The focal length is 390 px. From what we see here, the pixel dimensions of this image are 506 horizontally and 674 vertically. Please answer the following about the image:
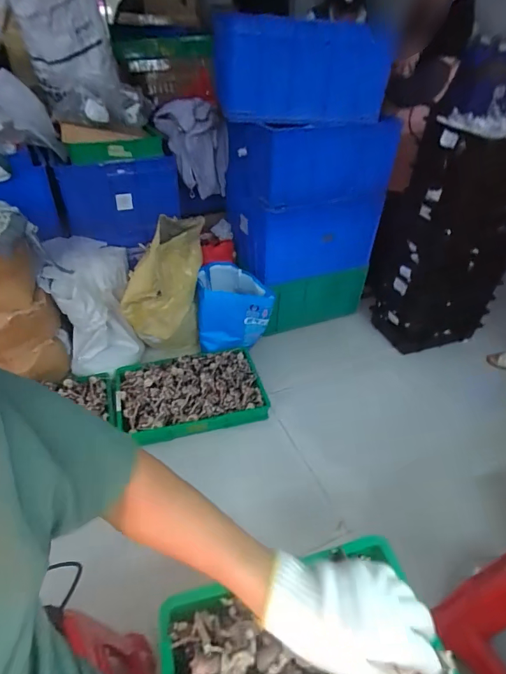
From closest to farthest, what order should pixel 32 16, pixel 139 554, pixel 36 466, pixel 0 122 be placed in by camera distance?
pixel 36 466, pixel 139 554, pixel 0 122, pixel 32 16

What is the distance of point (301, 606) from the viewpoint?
0.367 meters

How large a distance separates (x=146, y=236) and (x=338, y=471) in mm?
1250

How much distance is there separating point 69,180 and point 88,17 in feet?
1.813

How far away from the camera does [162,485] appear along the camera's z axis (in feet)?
1.335

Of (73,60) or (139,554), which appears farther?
(73,60)

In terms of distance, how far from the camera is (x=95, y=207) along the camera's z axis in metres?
1.539

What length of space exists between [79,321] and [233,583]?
125.3 cm

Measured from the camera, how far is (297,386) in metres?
1.769

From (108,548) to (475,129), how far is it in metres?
1.751

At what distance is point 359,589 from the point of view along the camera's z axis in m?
0.374

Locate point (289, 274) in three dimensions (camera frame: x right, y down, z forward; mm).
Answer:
(171, -298, 1849)

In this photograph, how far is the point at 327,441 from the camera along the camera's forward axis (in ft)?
5.412

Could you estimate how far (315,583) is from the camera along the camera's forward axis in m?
0.379

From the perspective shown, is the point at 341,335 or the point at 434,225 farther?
the point at 341,335

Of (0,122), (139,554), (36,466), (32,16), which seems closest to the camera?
(36,466)

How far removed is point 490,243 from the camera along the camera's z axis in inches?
58.13

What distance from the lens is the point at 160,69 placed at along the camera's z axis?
185.3cm

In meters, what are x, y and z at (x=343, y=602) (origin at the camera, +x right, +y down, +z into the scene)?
(0.085, 0.251, 0.367)

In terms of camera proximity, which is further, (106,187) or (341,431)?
(341,431)

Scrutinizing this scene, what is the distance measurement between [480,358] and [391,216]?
0.773 meters

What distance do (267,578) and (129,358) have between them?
4.563ft

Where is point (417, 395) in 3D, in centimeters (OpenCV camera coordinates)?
(74.1, 26.2, 175.1)
